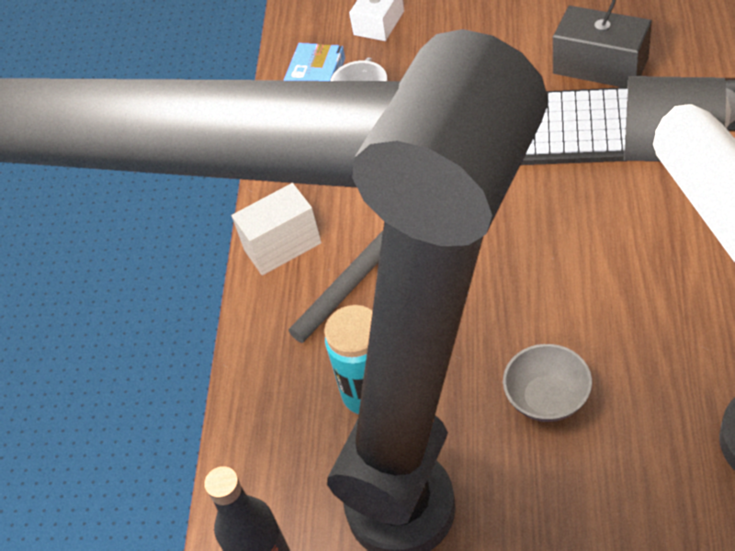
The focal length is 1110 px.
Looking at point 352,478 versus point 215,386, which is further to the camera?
point 215,386

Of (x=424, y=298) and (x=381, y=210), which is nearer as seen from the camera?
(x=381, y=210)

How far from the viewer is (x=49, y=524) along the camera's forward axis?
208.1cm

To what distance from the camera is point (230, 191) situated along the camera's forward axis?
253.1 centimetres

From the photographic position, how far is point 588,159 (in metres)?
1.481

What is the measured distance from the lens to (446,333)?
846 millimetres

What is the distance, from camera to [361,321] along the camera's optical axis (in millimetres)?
1212

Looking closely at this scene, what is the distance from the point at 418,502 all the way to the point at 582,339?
30.8cm

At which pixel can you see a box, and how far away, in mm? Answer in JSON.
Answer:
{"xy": [315, 62], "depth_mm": 1645}

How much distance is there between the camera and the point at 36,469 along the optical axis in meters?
2.157

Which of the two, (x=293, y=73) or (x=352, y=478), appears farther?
(x=293, y=73)

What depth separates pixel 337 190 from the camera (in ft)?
4.991

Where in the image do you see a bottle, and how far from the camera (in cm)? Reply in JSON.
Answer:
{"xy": [242, 516], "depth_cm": 104.4}

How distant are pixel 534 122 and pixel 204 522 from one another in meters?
0.731

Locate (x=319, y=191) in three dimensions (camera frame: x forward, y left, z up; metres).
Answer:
(1.525, 0.066, 0.115)

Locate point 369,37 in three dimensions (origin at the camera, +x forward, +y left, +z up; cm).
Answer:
(169.7, -0.4, 36.3)

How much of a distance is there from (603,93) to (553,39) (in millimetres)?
101

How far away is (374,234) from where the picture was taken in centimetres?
146.5

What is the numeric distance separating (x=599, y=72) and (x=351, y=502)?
751mm
